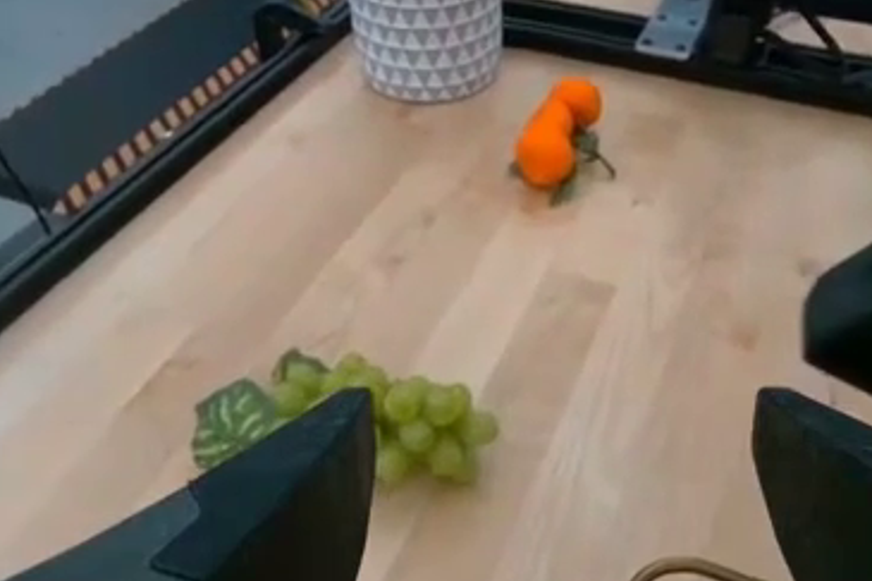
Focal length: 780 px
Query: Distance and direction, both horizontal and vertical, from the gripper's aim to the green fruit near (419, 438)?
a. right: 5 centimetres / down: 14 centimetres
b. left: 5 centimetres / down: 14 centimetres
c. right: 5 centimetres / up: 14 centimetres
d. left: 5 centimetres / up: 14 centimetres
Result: b
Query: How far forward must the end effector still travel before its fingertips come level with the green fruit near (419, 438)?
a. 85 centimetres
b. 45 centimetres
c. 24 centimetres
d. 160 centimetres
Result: c
